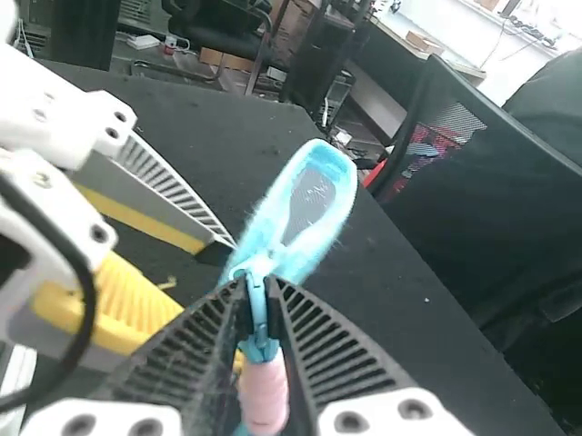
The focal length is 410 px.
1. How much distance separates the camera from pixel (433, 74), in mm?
785 millimeters.
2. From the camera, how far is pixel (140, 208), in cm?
17 centimeters.
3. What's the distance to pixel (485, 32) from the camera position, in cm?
223 centimeters.
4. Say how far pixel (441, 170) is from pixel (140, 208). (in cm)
72 centimeters.
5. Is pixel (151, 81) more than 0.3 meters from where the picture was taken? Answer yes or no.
Yes.
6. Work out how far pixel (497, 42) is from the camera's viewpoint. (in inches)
87 inches.
